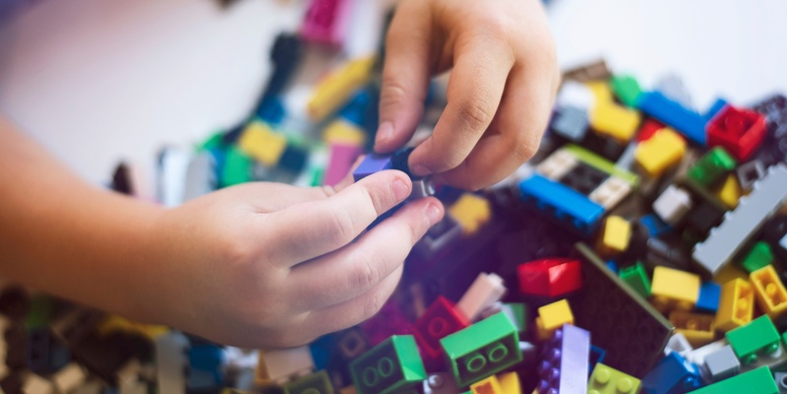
how far away is the green lego brick at (x=482, y=349) from the camera in this shot
(Unit: m)
0.268 m
How big is the yellow lego brick at (x=338, y=87) along its longest side (m)?
0.034 m
Compare the blue lego brick at (x=562, y=202) with the yellow lego brick at (x=338, y=87): which one is closer to the camera?
The blue lego brick
What's the actual width across the green lego brick at (x=482, y=349) (m)?
0.016 m
Find the distance between the dark blue lego brick at (x=678, y=114) and the blue lego brick at (x=562, y=202). (Unit: m)
0.063 m
